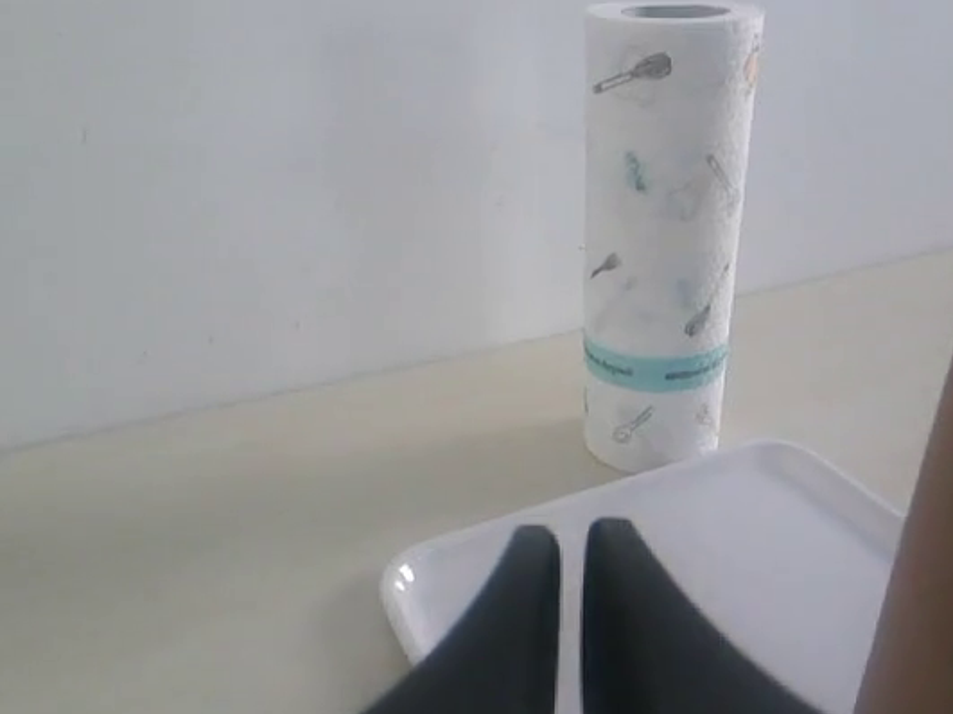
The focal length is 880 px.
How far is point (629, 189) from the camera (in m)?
0.429
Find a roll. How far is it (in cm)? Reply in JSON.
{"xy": [672, 70], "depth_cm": 39.6}
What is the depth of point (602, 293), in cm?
46.8
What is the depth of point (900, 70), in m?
0.701
